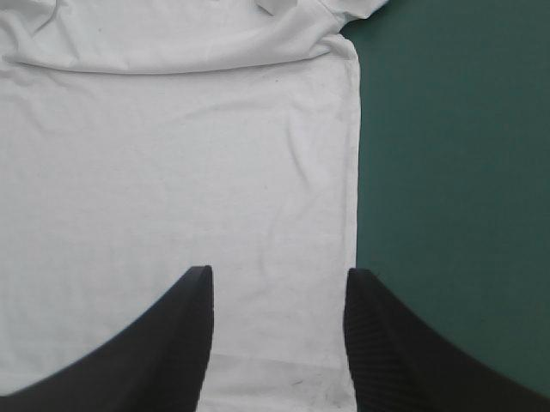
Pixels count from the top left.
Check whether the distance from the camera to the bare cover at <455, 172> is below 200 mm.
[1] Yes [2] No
2
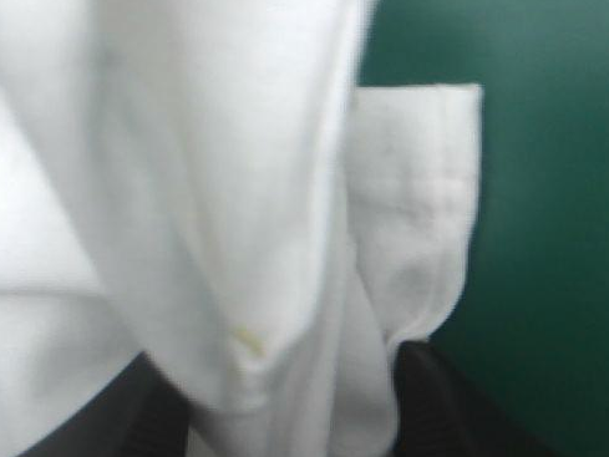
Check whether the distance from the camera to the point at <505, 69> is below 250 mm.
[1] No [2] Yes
2
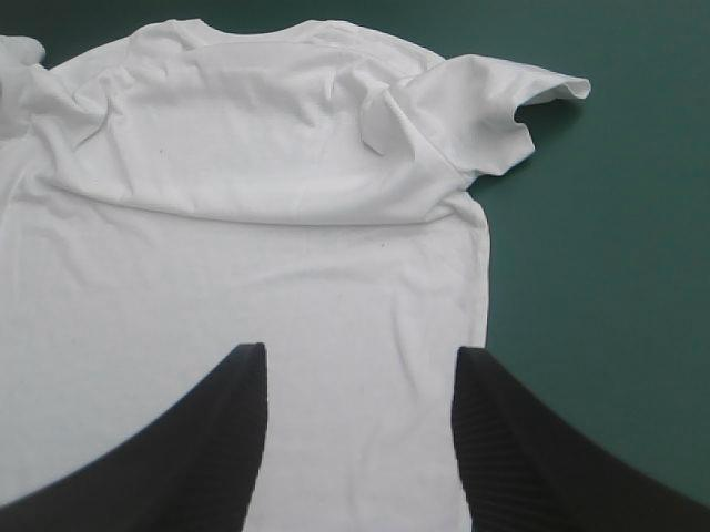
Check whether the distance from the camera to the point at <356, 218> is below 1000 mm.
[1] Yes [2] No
1
